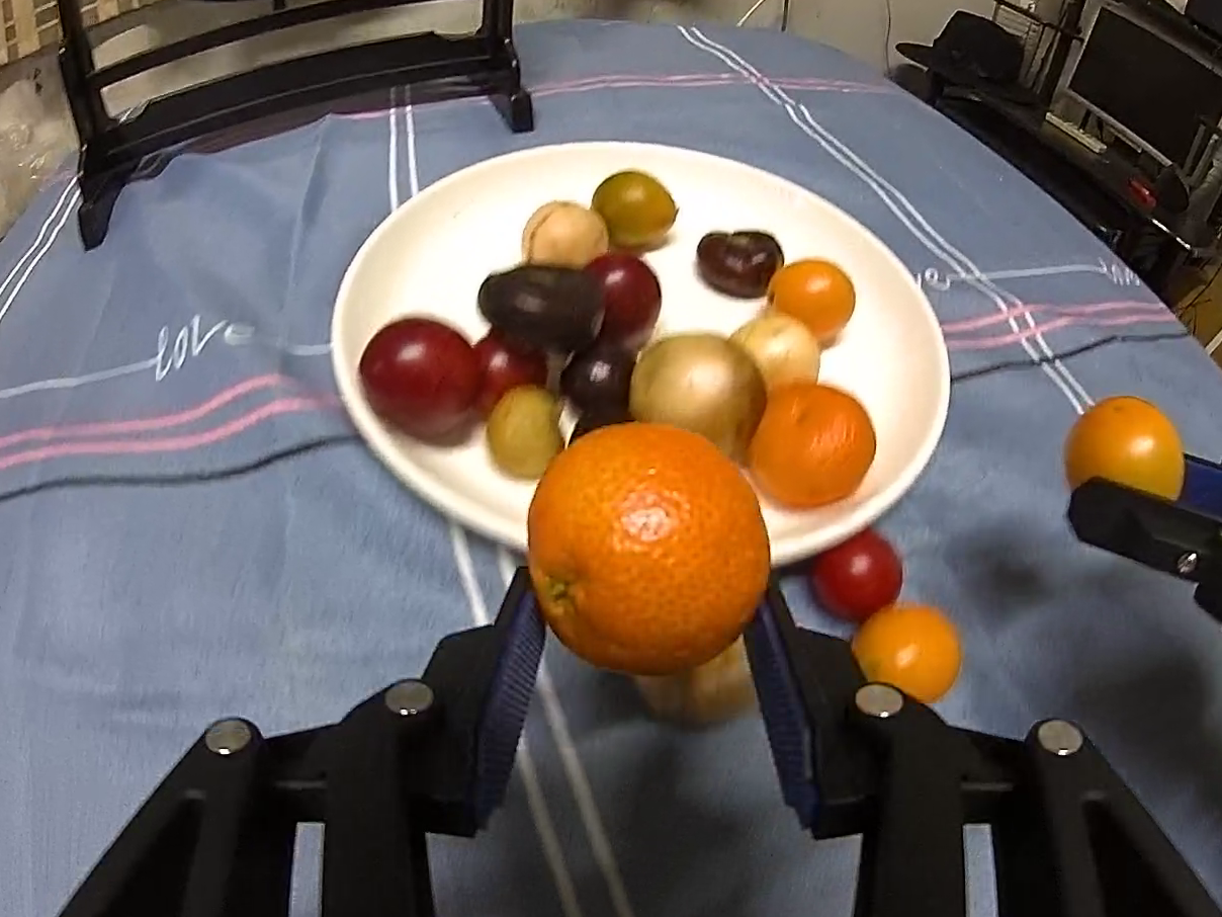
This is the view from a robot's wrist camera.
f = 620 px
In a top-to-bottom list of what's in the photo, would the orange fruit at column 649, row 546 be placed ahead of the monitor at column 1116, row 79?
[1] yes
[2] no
2
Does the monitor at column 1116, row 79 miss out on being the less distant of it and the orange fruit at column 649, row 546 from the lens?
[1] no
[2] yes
2
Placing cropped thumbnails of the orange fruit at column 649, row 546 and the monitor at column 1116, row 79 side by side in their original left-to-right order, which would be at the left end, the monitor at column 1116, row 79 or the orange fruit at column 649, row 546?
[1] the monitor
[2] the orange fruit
2
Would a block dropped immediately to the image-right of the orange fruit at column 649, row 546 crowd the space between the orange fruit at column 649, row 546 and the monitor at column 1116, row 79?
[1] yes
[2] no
1
